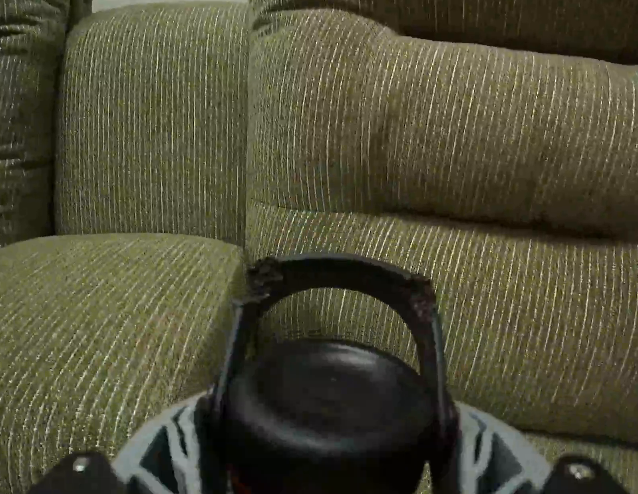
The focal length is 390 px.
Q1. Quick check: how far is the spot at pixel (x=184, y=196) from the spot at pixel (x=583, y=29)?
[A] 33.8 centimeters
[B] 52.9 centimeters
A1. [B] 52.9 centimeters

Q2. Compared with the spot at pixel (x=184, y=196), is the spot at pixel (x=136, y=272) farther from the camera?
[A] Yes
[B] No
A2. [B] No

Q3. For this image, determine the depth of the spot at pixel (x=326, y=463).
[A] 11.8 centimeters
[B] 7.3 centimeters
[C] 4.5 centimeters
A3. [B] 7.3 centimeters

Q4. Can you tell me whether the spot at pixel (x=426, y=341) or the spot at pixel (x=325, y=301) is closer to the camera?
[A] the spot at pixel (x=426, y=341)
[B] the spot at pixel (x=325, y=301)
A4. [A] the spot at pixel (x=426, y=341)

Q5. Which has the larger distance to the camera, the spot at pixel (x=76, y=140) or the spot at pixel (x=583, y=29)?
[A] the spot at pixel (x=583, y=29)
[B] the spot at pixel (x=76, y=140)
A5. [B] the spot at pixel (x=76, y=140)

